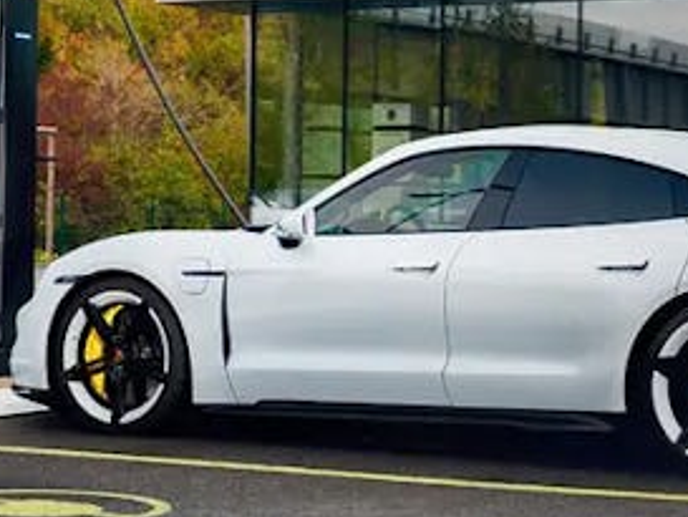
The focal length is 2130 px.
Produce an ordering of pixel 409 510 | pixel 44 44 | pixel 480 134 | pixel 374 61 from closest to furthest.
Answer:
pixel 409 510, pixel 480 134, pixel 374 61, pixel 44 44

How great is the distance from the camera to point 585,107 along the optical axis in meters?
21.6

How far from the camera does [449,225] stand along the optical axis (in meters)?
9.38

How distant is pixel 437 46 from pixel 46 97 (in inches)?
1054

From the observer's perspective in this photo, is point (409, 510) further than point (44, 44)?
No

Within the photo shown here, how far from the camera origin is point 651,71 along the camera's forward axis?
69.3 feet

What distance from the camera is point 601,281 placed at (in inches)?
347

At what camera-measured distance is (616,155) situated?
9158 mm

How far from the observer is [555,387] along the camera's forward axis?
8.93 metres

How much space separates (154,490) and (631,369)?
2.05m

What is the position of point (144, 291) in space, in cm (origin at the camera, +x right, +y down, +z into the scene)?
(-93, 15, 1000)

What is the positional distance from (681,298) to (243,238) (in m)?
2.17

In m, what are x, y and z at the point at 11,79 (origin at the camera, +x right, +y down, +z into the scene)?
(-1.96, -1.06, 12.58)

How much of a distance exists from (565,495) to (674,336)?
34.3 inches

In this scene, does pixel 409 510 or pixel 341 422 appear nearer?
pixel 409 510

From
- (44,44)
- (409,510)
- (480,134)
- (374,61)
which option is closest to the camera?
(409,510)

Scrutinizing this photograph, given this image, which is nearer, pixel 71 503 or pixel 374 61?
pixel 71 503

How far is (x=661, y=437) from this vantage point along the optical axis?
8.80m

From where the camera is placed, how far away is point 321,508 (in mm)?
7846

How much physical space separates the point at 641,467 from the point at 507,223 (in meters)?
1.20

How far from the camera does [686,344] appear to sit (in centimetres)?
873

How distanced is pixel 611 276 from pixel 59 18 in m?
47.8

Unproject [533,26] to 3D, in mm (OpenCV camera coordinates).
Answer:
(1911, -2344, 21534)
